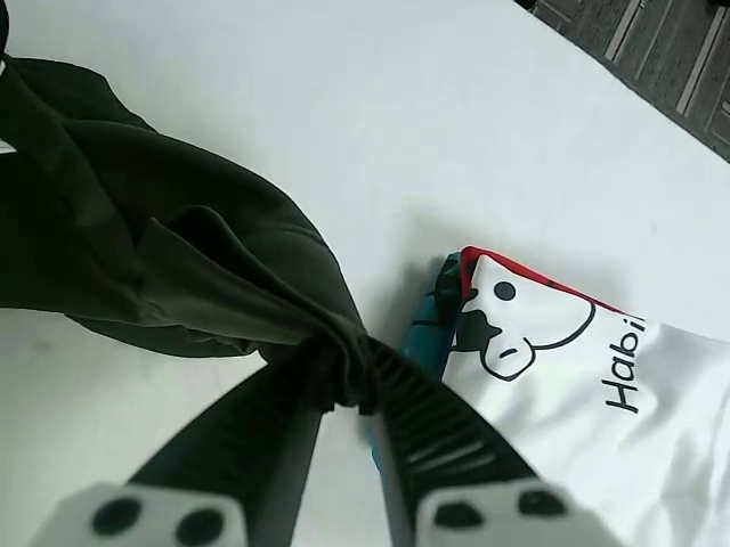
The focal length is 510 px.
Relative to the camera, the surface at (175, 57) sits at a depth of 30.8 cm.
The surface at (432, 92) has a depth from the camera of 34.4 cm.
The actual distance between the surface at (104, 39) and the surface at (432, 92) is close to 20.2 cm.
